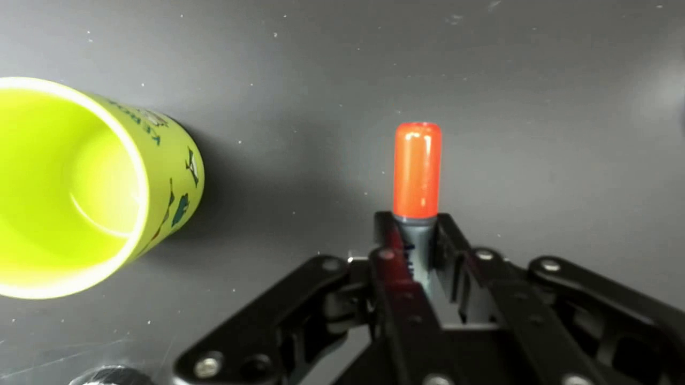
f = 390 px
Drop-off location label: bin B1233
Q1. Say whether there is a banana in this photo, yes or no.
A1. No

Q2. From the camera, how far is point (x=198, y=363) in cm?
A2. 8.2 cm

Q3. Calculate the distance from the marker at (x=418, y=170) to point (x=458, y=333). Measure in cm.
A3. 7.5 cm

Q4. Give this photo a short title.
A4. Gripper with marker beside yellow-green cup

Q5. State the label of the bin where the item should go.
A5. B1233

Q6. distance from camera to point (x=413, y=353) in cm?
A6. 7.7 cm

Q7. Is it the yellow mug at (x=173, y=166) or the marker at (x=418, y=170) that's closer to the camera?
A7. the marker

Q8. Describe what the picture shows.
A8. A black robotic gripper is at a marker with an orange-red cap above a dark grey surface, with a bright yellow-green cup lying on its left.

